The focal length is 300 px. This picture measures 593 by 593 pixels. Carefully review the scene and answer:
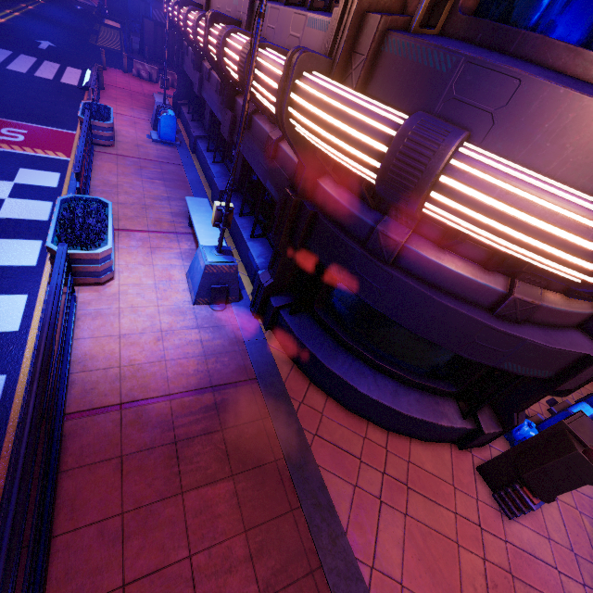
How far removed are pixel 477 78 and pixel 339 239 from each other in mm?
2375

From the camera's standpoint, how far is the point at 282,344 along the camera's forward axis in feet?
21.2

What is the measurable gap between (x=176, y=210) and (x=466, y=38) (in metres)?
8.20

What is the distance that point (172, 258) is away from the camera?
24.7 feet

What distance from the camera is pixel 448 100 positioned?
3.13 metres

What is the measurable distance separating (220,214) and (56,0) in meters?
54.2

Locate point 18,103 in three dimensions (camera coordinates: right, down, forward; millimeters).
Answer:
(-11107, -7732, 11867)

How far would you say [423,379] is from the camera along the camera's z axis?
18.6 ft

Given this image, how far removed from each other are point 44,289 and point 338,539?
6.90 meters

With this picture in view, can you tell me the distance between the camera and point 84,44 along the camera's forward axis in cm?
2333

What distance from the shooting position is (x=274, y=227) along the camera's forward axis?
5648 millimetres

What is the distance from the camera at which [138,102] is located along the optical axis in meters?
16.2

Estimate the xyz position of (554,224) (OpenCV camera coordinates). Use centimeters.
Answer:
(234, -65, 268)

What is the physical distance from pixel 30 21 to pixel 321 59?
113ft

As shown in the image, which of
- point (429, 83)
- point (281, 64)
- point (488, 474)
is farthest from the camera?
point (488, 474)

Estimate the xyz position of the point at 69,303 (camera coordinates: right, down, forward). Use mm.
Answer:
(-4013, 123, 5230)

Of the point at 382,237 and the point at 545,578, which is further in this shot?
the point at 545,578

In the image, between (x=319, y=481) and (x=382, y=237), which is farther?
(x=319, y=481)

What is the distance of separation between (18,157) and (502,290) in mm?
13060

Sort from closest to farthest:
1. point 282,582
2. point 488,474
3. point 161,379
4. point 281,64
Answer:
point 282,582 → point 281,64 → point 161,379 → point 488,474

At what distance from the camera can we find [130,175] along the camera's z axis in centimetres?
998

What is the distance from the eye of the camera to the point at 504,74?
2.78 meters

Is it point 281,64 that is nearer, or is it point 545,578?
point 281,64
